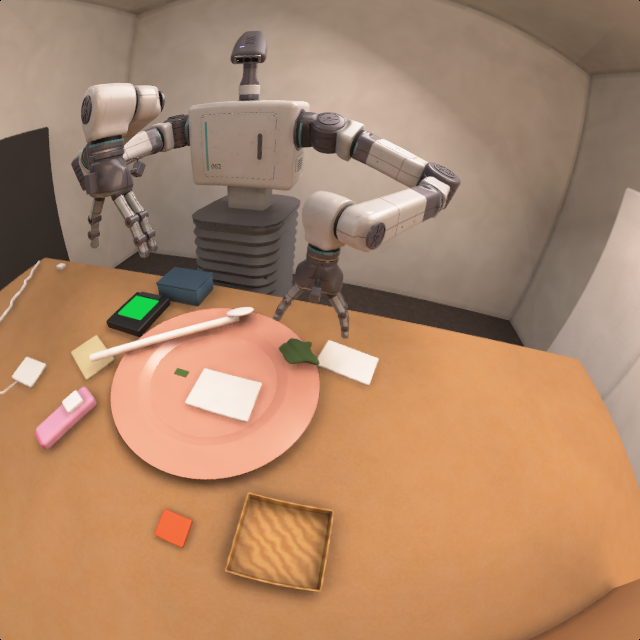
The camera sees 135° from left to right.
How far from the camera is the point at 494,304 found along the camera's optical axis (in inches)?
87.92

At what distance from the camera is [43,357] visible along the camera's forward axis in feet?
1.464

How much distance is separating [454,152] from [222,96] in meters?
1.809

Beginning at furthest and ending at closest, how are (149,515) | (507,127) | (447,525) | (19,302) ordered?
1. (507,127)
2. (19,302)
3. (447,525)
4. (149,515)

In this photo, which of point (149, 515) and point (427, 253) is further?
point (427, 253)

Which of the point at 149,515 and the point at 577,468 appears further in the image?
the point at 577,468

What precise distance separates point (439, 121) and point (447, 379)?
1.850 m

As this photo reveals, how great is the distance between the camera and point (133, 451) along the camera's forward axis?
341 mm

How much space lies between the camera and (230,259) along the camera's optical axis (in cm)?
82.2

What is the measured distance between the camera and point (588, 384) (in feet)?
2.051

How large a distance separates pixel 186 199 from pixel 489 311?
3016 millimetres

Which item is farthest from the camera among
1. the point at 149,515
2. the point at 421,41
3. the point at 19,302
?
the point at 421,41

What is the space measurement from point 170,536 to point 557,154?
2890mm

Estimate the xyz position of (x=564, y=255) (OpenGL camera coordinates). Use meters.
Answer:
(1.987, 0.524, -1.538)

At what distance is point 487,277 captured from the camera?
2094 millimetres

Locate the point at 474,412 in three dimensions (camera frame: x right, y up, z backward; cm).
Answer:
(35.1, -21.0, -52.6)

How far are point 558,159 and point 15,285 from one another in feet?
11.601

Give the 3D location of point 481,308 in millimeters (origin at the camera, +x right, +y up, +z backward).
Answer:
(1541, 110, -2285)

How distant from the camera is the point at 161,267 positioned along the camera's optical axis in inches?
88.08

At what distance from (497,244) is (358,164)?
132.3 cm

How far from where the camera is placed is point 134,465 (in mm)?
341

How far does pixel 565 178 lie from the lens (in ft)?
4.559

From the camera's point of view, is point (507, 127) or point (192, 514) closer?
point (192, 514)
